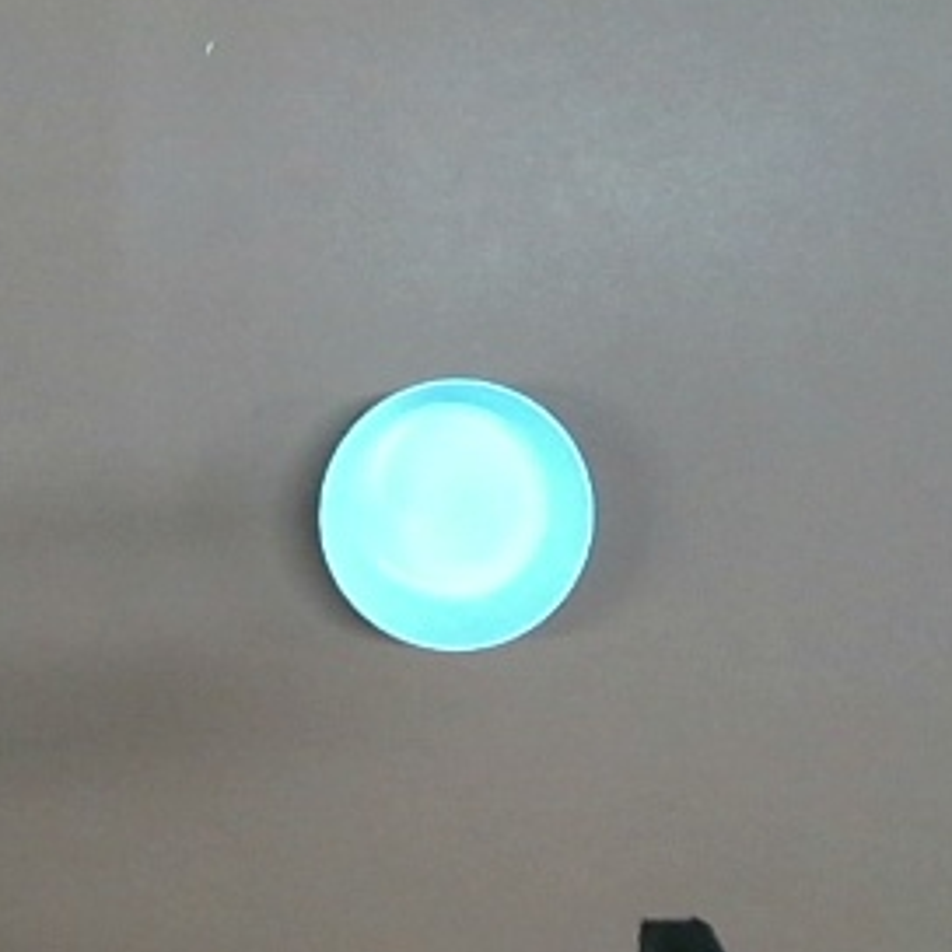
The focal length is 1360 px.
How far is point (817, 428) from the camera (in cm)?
62.9
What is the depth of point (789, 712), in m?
0.644
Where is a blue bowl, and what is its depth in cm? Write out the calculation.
Location: (456, 491)
Opposite edges: (320, 514), (593, 514)
Size in pixels = 593 - 320 = 273 px
True size: about 12.2 cm
Distance from the camera = focal length * true size / size in pixels = 1360 * 12.2 / 273 = 60.8 cm
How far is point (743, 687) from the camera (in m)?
0.643
